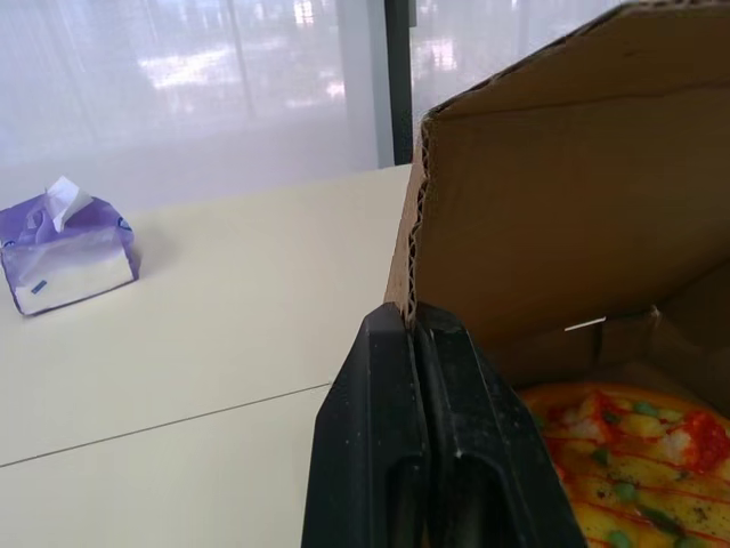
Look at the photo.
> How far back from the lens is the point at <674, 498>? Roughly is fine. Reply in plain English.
0.20 meters, roughly.
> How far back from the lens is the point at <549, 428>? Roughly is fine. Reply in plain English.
0.24 meters, roughly.
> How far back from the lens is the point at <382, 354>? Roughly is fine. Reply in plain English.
0.07 meters, roughly.
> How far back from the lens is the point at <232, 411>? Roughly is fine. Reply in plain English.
0.27 meters, roughly.
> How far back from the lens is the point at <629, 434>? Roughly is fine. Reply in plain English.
0.22 meters, roughly.
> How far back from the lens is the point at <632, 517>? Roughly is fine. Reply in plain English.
0.19 meters, roughly.
